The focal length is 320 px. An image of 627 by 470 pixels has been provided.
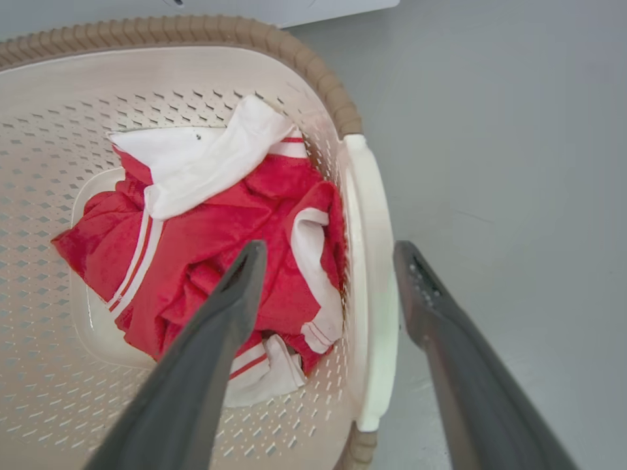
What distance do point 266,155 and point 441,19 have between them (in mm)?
221

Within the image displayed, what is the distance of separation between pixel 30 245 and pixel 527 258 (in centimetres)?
43.8

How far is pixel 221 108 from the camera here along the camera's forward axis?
0.710 ft

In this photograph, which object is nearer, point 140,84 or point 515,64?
point 140,84

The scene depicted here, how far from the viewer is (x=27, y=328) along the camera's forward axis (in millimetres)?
269

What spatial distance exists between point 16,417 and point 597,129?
1.704ft

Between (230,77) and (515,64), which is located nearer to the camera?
(230,77)

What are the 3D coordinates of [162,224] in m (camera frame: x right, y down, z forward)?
(-0.127, -0.009, 0.272)

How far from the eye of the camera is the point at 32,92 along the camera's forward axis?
0.636 ft

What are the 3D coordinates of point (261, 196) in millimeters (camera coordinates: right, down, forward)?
(-39, -29, 241)

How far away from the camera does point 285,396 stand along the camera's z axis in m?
0.237

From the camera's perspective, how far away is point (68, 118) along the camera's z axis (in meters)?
0.227

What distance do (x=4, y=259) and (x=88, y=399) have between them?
0.440 ft

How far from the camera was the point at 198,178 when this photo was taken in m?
0.248

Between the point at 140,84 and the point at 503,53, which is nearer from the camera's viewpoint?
the point at 140,84

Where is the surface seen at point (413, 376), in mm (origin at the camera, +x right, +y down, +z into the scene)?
(89, 126, 282)

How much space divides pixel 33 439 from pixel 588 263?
17.70 inches

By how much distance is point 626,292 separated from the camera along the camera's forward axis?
260mm

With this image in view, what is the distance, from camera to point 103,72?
18.0 centimetres

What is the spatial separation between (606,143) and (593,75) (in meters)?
0.065

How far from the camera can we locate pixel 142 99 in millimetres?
209
